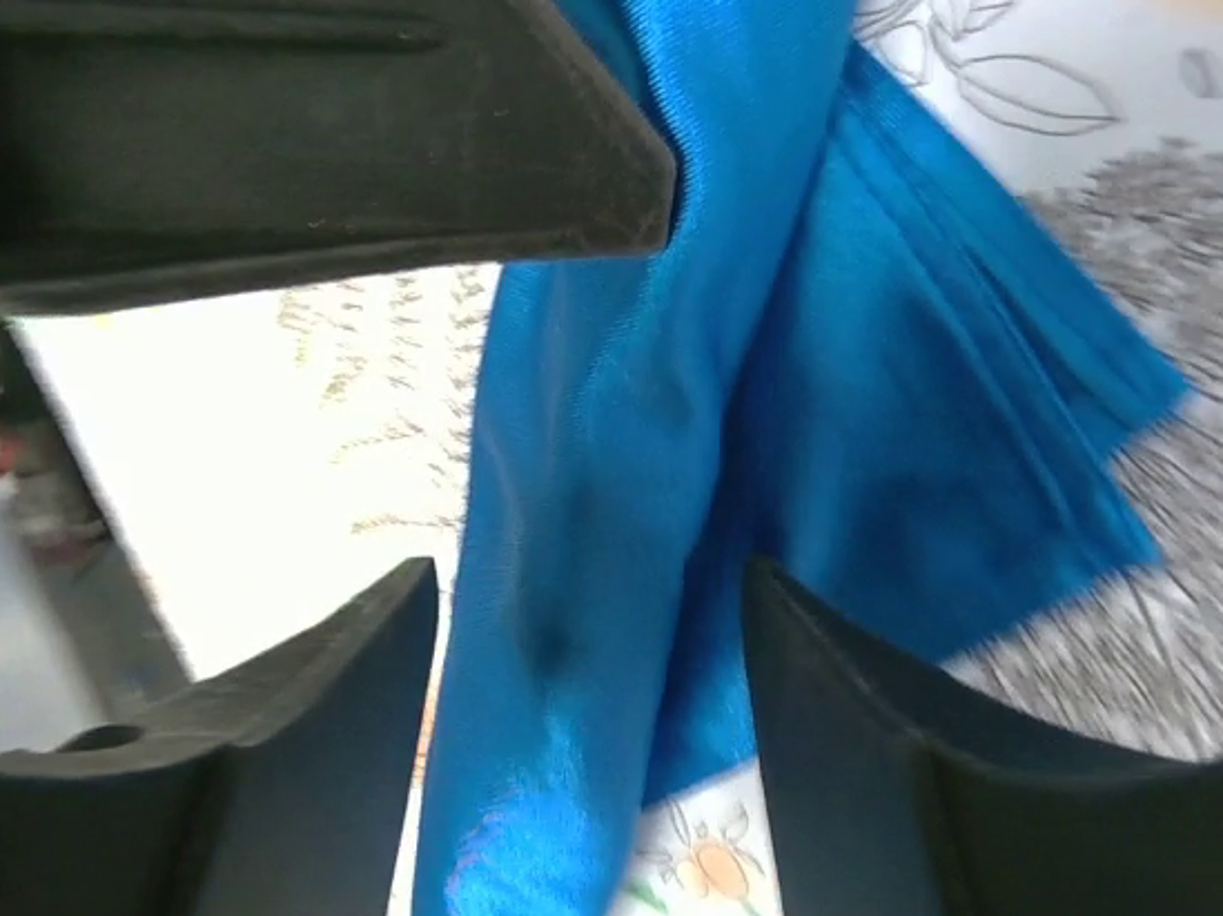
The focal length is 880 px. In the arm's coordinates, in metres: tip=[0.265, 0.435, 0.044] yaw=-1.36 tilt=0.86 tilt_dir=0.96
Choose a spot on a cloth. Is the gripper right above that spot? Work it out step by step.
Cloth: at (865, 382)
Going straight down, the gripper lands at: (587, 577)
Error right in the picture ≈ 0.037 m
Error up in the picture ≈ 0.034 m
Picture right, in the arm's axes = (cos(yaw), sin(yaw)) = (cos(-1.36), sin(-1.36)) = (0.209, -0.978)
Picture up, in the arm's axes = (-sin(yaw), cos(yaw)) = (0.978, 0.209)
Move = error right × picture right + error up × picture up = 0.037 × (0.209, -0.978) + 0.034 × (0.978, 0.209) = (0.041, -0.029) m
New position = tip + move = (0.265, 0.435) + (0.041, -0.029) = (0.306, 0.406) m
Distance to move = √(0.041² + (-0.029)²) = 0.050 m
Lined up (within 0.02 m)? 0.050 ≥ 0.02, so no
